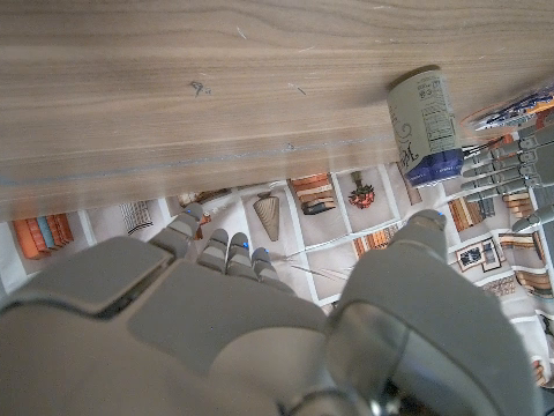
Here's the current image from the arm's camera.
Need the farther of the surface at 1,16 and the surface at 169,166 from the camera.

surface at 169,166

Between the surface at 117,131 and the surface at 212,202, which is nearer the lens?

surface at 117,131

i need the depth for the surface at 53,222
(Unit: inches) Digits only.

23.6

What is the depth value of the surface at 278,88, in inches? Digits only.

10.9

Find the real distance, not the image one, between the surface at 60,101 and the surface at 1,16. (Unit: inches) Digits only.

3.3

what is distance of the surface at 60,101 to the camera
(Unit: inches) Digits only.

8.7

